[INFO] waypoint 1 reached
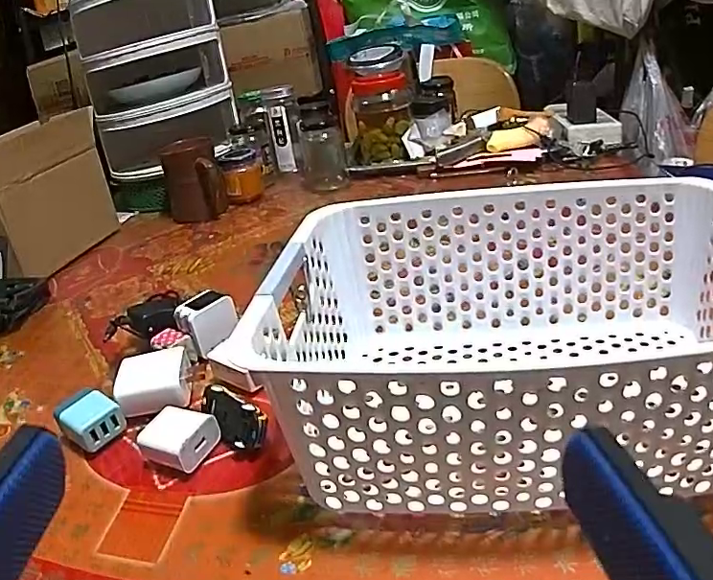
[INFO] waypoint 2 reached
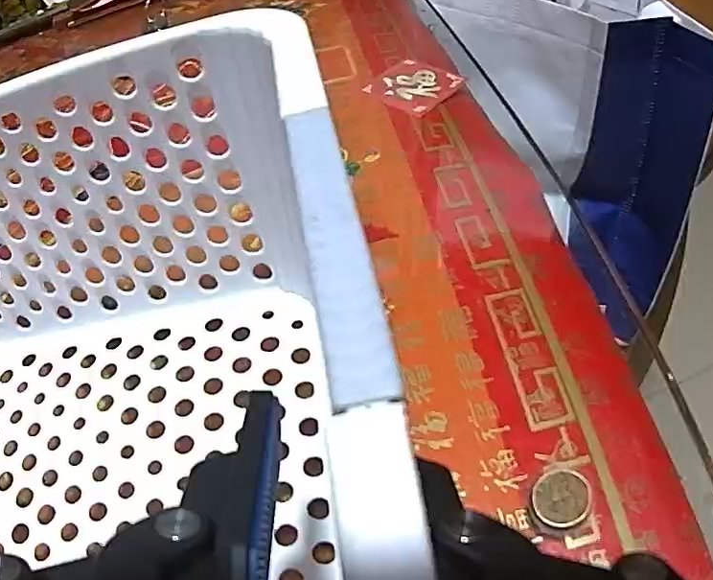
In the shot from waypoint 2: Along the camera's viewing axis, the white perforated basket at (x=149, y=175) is 19.6 centimeters out.
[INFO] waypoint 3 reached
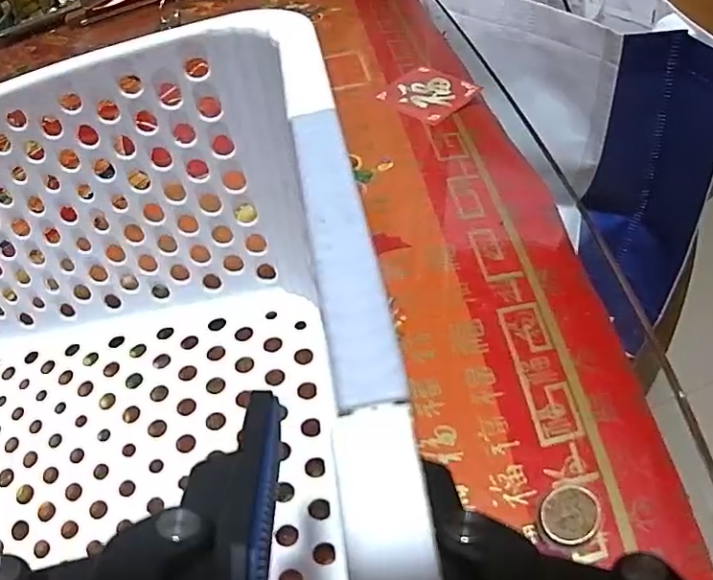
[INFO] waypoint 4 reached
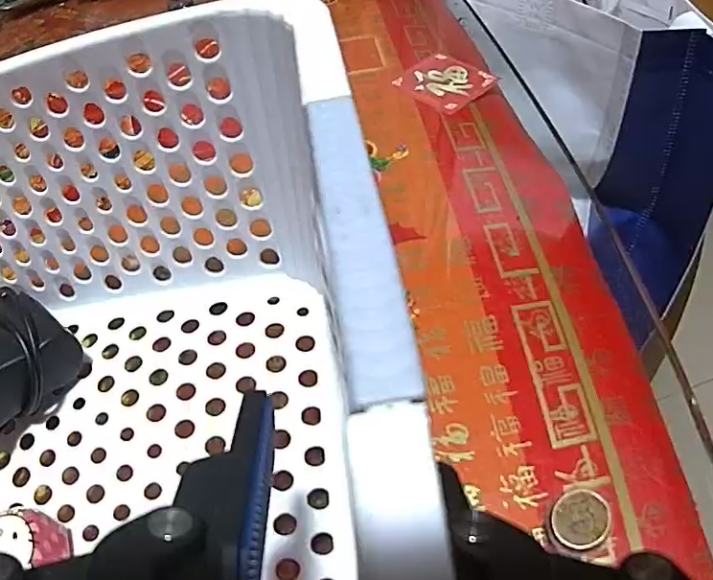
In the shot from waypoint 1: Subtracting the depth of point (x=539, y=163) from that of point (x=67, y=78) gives 50.4 centimeters.
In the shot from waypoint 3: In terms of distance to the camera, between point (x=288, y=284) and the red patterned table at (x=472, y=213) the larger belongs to the red patterned table at (x=472, y=213).
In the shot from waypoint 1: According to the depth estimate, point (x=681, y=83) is 101.3 centimeters from the camera.
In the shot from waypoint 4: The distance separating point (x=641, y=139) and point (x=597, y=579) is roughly 47.9 centimeters.
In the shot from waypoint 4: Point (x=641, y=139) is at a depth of 46.5 centimeters.
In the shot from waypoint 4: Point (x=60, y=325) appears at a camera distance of 22.0 centimeters.
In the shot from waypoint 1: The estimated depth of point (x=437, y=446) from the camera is 29.5 centimeters.
